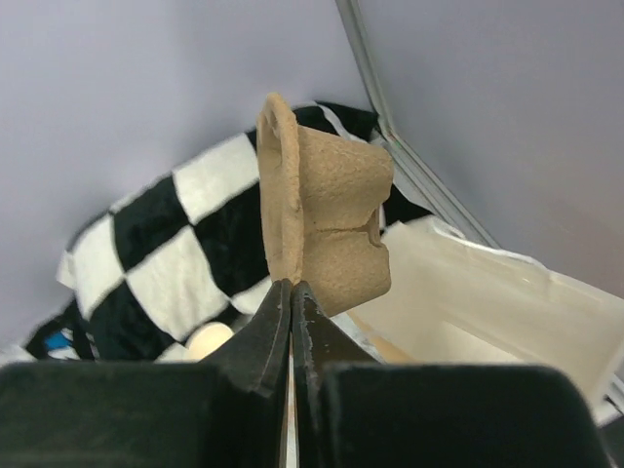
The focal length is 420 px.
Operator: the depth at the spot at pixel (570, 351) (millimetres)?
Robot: The spot at pixel (570, 351) sits about 395 mm away.
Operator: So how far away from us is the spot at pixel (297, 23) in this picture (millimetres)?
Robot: About 750 mm from the camera.
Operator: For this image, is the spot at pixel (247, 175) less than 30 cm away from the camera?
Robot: No.
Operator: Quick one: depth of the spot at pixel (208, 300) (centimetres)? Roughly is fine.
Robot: Looks like 70 cm.
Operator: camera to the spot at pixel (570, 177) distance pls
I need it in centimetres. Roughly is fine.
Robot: It's roughly 45 cm from the lens.
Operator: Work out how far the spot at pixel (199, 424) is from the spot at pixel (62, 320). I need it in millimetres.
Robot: About 1036 mm apart.
